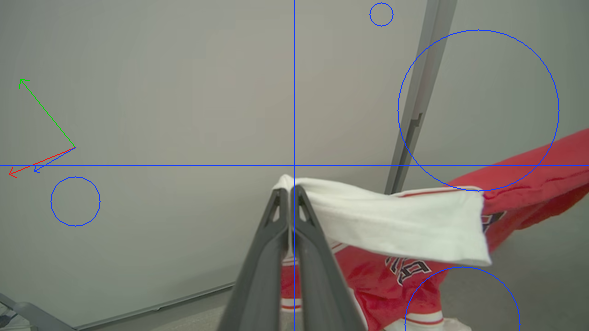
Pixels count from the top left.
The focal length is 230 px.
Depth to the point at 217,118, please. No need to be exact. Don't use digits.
Twelve inches.
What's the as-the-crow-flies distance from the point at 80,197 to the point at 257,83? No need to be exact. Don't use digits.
Twelve inches.
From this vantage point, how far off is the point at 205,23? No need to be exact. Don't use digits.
Ten inches.
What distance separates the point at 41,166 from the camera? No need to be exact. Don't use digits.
Eleven inches.
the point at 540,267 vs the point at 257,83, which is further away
The point at 540,267.
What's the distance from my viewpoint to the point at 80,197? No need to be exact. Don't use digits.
Twelve inches.
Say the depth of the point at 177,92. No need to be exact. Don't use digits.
Eleven inches.
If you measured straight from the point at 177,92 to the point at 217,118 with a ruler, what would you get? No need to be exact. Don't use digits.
Two inches.
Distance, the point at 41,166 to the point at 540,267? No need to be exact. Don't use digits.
Thirty-one inches.
